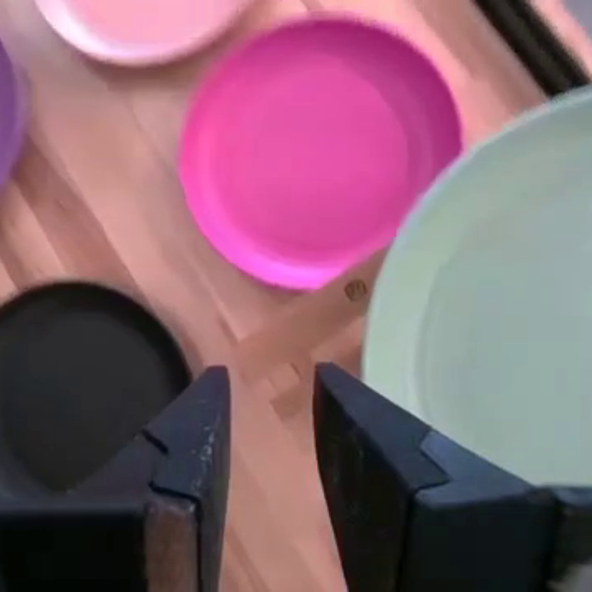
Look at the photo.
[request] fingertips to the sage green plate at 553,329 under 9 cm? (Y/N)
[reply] N
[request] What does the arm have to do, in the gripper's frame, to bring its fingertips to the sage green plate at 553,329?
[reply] 10.5 cm to the right, 2.0 cm down, 7.5 cm forward
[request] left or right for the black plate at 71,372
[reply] left
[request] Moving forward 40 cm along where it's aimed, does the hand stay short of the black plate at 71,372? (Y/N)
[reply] N
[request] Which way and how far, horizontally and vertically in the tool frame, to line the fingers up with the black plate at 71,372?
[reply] 12.8 cm to the left, 14.3 cm down
